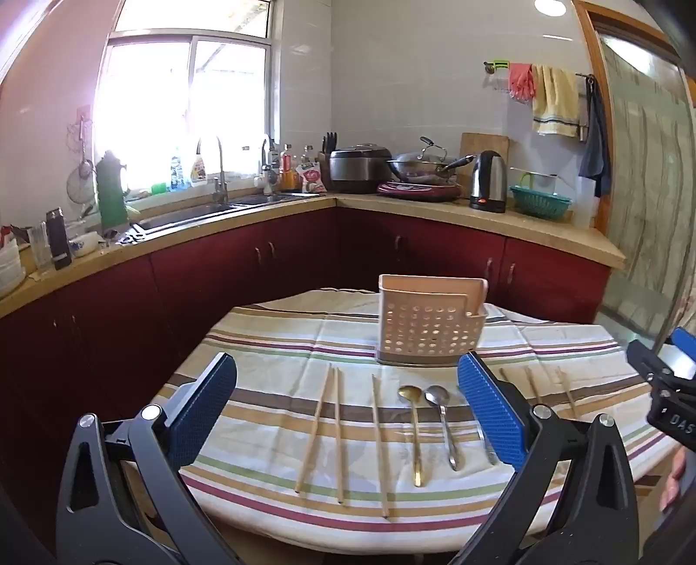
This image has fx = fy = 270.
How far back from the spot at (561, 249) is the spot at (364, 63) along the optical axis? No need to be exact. Around 750 millimeters.
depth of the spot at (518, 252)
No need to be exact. Around 704 millimeters.
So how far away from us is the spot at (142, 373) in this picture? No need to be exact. Around 630 millimeters.
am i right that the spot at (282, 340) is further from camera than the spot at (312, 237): No.
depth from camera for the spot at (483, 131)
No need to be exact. Around 1080 millimeters.
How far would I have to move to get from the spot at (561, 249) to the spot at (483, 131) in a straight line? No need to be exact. Around 831 millimeters.
